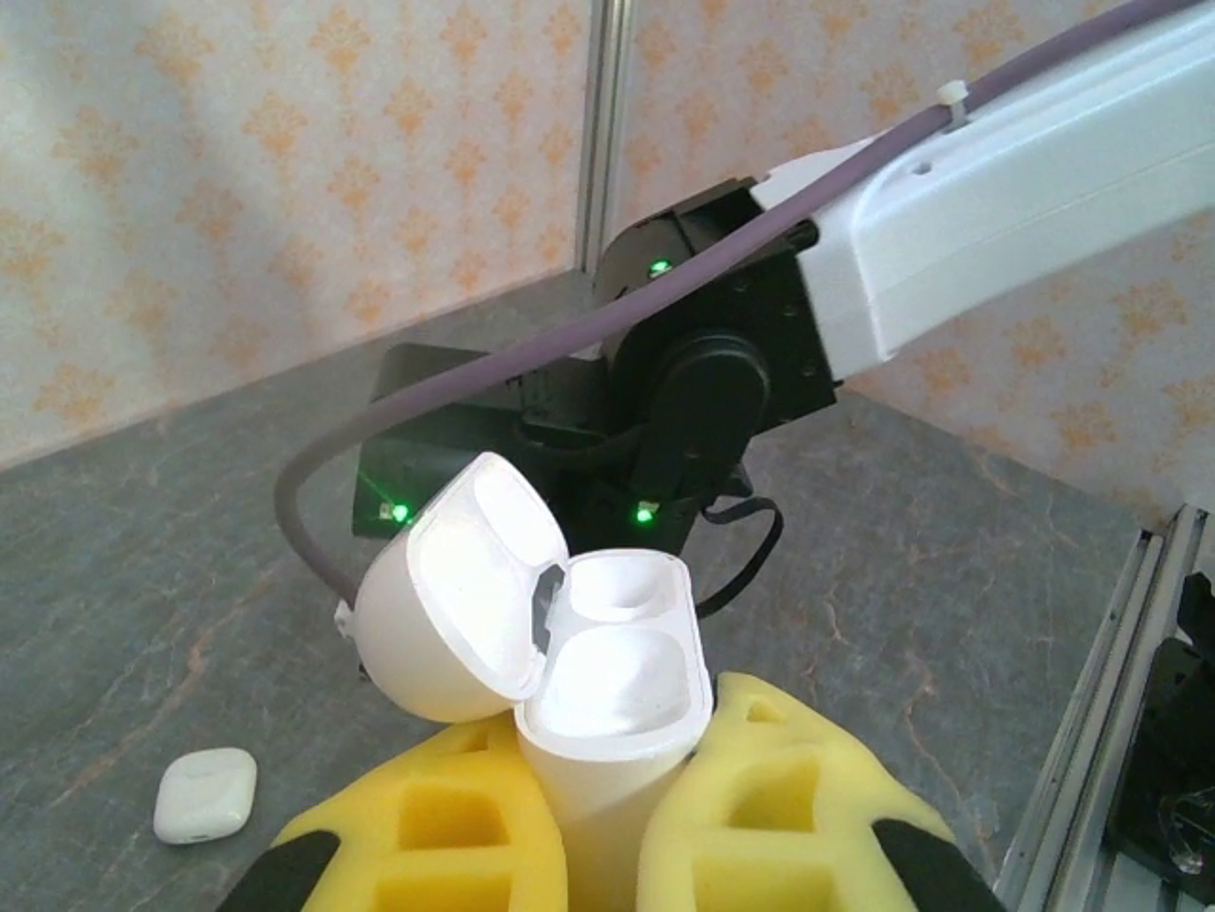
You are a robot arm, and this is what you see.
Taking the white charging case at (614, 703) as the fixed target, in which direction, right or left, must the small white case at (204, 798) travel within the frame? Answer: right
Please state how far the small white case at (204, 798) has to travel left/right, up/down and forward/back, in directions relative to the camera, to get to the lid at (445, 641). Answer: right: 183 mm, up: 154 mm and back: 301 mm
Is the white charging case at (614, 703) farther from the camera or closer to it than the small white case at (204, 798)? Answer: closer
Is the gripper opening of 30 mm too narrow to fit around the small white case at (204, 798)? Yes or no? Answer: yes
